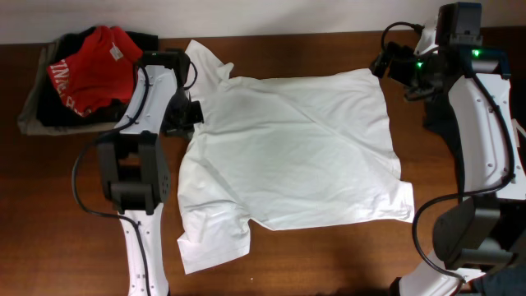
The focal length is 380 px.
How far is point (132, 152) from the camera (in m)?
0.61
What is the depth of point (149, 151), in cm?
56.5
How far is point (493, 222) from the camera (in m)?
0.44
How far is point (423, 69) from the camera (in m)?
0.66
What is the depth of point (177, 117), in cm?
83.2
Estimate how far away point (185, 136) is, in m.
0.89
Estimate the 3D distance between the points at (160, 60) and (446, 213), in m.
0.54
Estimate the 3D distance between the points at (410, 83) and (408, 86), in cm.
1.6
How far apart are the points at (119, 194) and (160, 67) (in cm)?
24.3
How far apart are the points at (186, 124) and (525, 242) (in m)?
0.66
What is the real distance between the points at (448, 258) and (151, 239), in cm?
45.1
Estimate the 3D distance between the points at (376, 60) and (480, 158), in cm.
35.2
